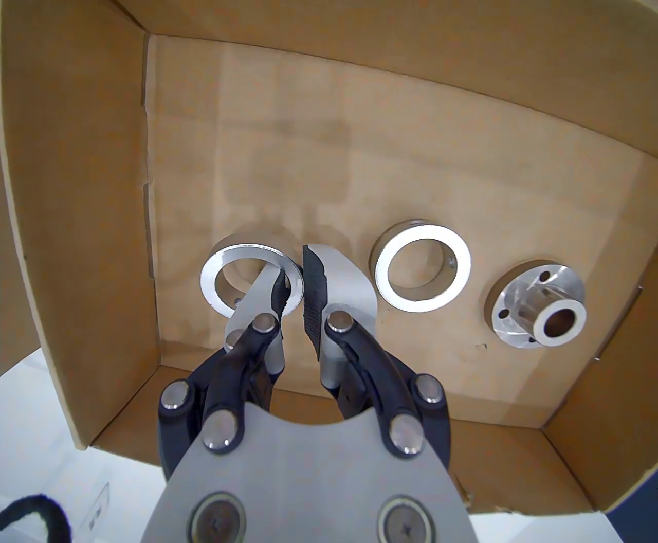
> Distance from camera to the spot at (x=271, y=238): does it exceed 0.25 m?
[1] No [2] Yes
1
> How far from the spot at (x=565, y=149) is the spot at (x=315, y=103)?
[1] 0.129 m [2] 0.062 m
1
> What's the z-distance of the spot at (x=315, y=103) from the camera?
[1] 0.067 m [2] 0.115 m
2
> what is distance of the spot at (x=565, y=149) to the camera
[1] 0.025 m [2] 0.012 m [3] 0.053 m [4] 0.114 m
4
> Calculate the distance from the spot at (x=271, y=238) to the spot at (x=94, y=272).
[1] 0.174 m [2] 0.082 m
2
